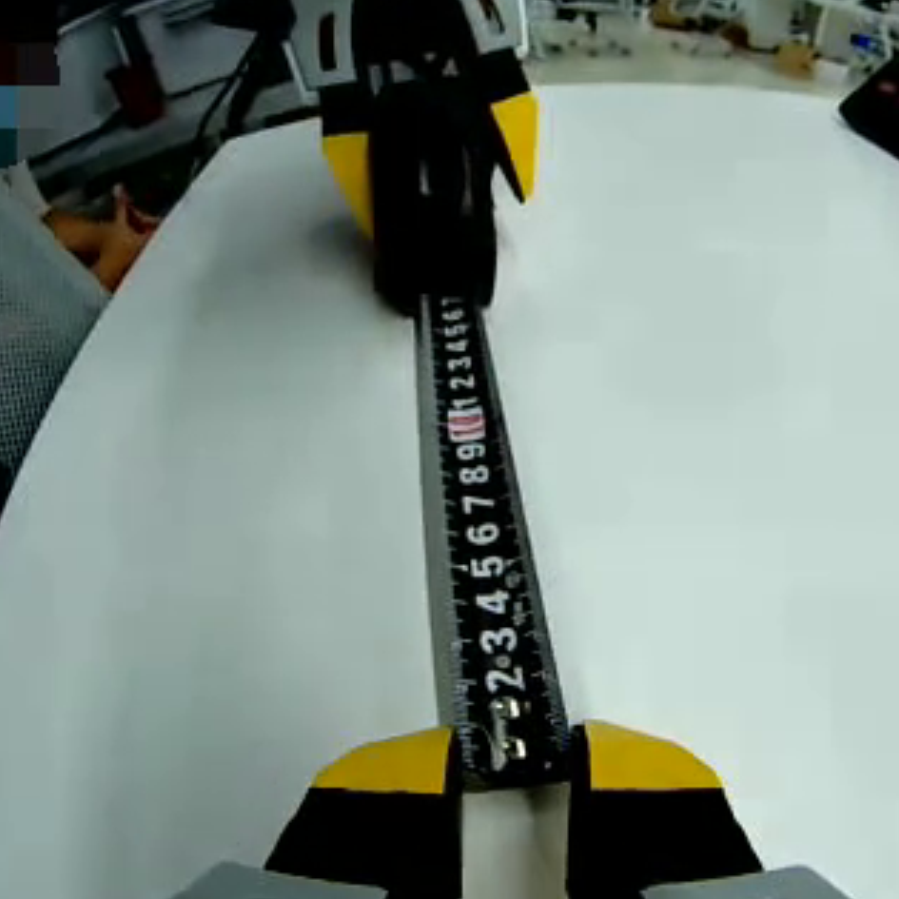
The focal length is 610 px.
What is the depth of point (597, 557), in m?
0.156
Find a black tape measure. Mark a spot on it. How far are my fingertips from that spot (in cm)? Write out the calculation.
Where the fingertips would meet: at (536, 707), depth ≈ 12.5 cm
Black tape measure: at (506, 717), depth ≈ 11.7 cm
Forward = object depth - fingertip depth = 11.7 - 12.5 = -0.8 cm
Right of the fingertips ≈ -0.7 cm
Down from the fingertips ≈ -0.2 cm
Total distance = √(forward² + right² + down²) = √((-0.8)² + (-0.7)² + (-0.2)²) = 1.1 cm
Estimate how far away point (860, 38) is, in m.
3.057
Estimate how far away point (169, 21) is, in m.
0.826
